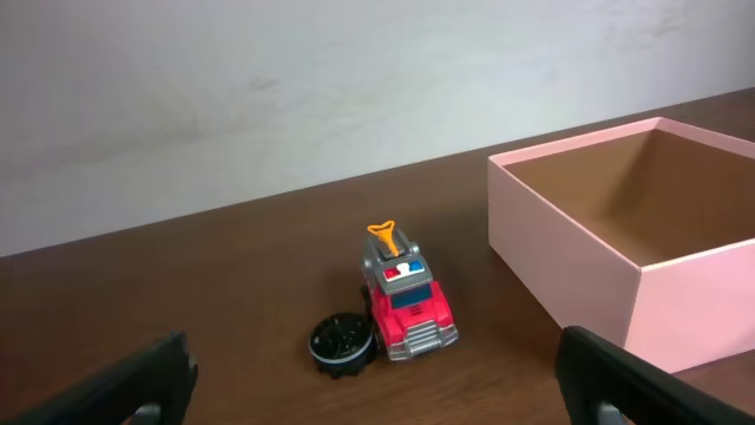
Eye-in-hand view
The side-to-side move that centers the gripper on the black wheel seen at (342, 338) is 28 mm left.
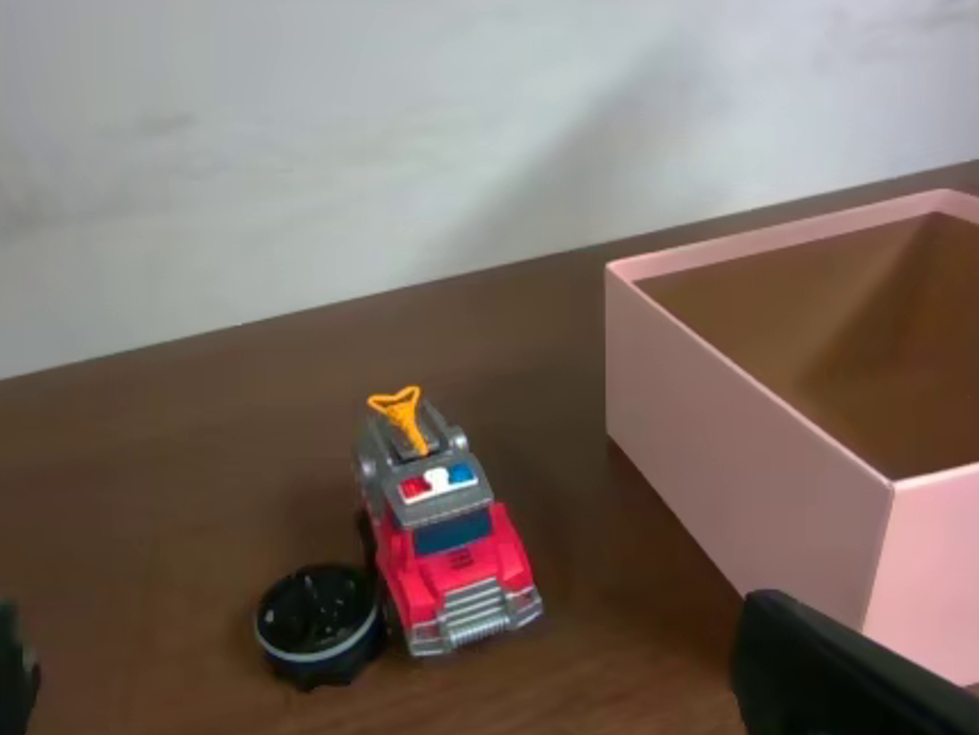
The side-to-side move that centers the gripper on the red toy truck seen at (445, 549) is 22 mm right.
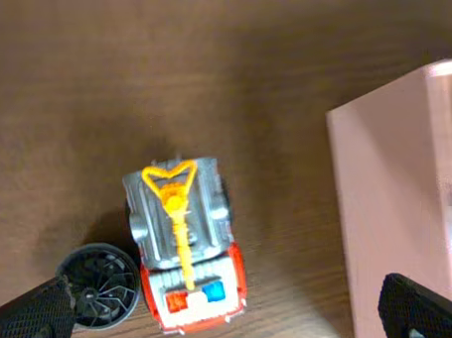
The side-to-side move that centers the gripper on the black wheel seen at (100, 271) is 79 mm left.
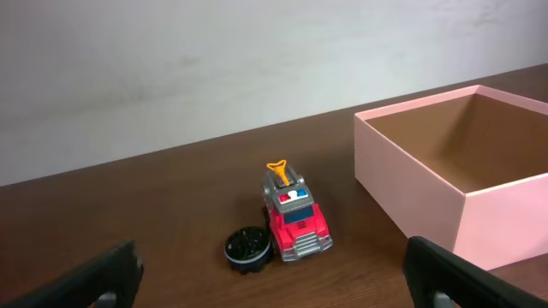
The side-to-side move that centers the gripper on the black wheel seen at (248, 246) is 28 mm left.
